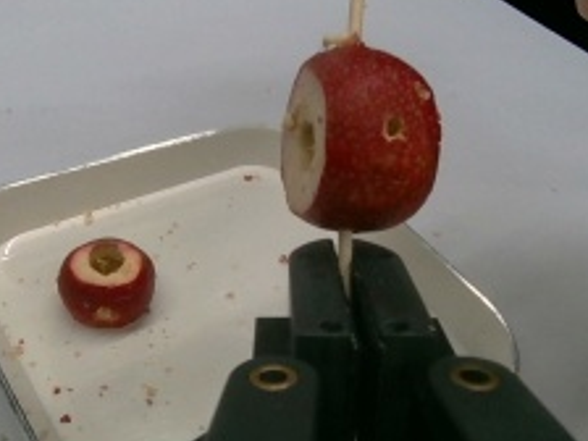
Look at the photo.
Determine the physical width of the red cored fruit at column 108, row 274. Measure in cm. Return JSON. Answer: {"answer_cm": 2.8}
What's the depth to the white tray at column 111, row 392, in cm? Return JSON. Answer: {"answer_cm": 16.7}
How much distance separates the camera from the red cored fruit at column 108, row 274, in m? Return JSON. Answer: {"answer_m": 0.176}
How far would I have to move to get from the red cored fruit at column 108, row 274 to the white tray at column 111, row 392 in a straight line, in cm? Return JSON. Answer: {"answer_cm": 3.6}
